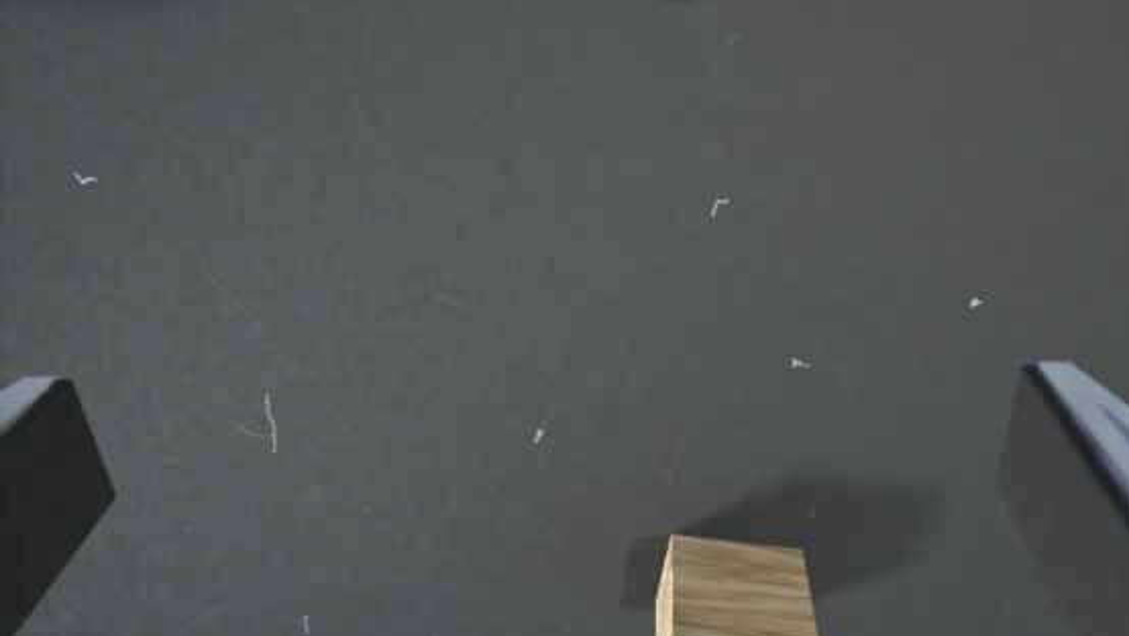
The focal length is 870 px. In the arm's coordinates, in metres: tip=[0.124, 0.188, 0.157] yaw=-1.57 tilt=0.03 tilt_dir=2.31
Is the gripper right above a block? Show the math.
Block: pixel (734, 628)
Where the gripper would land: (610, 78)
Offset right in the image ≈ 0.030 m
Offset up in the image ≈ -0.143 m
Image right, in the arm's axes = (cos(yaw), sin(yaw)) = (cos(-1.57), sin(-1.57)) = (0.001, -1.000)
Image up, in the arm's axes = (-sin(yaw), cos(yaw)) = (1.000, 0.001)
Move = offset right × image right + offset up × image up = 0.030 × (0.001, -1.000) + (-0.143) × (1.000, 0.001) = (-0.143, -0.030) m
Target = tip + move = (0.124, 0.188) + (-0.143, -0.030) = (-0.019, 0.158) m
Distance to move = √((-0.143)² + (-0.030)²) = 0.146 m
Lined up (within 0.02 m)? 0.146 ≥ 0.02, so no
